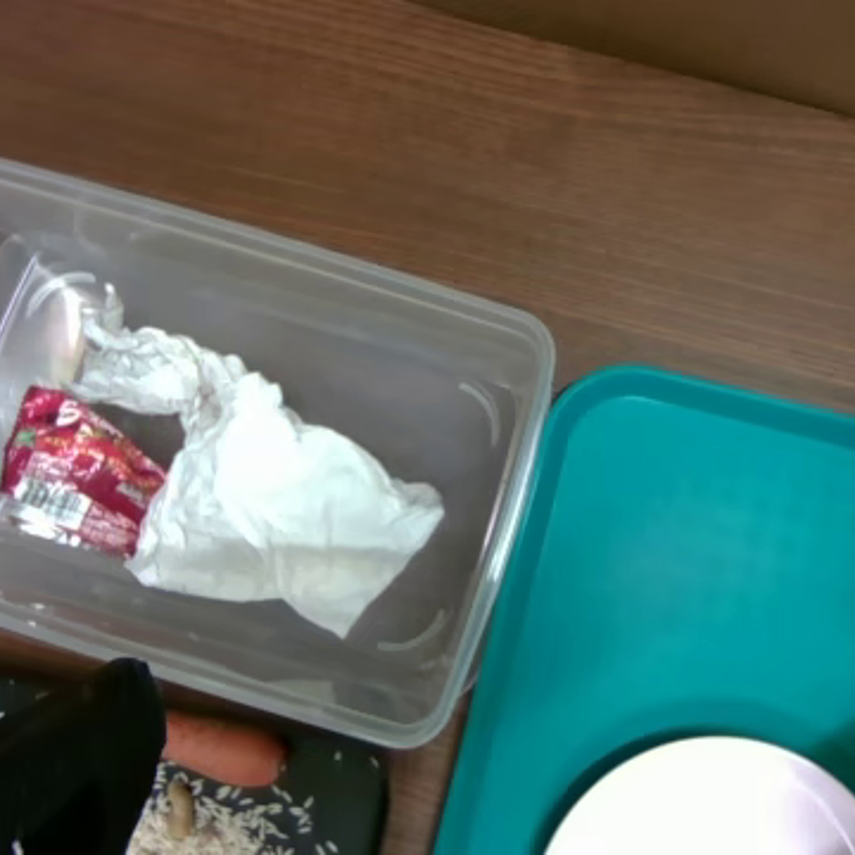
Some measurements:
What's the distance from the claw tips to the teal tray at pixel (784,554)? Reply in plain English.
About 0.347 meters from the teal tray.
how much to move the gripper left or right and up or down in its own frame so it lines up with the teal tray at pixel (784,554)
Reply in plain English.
You'd move 0.135 meters to the right and 0.170 meters down.
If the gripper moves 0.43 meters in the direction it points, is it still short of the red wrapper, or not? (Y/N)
N.
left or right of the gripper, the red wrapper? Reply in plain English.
My answer: left.
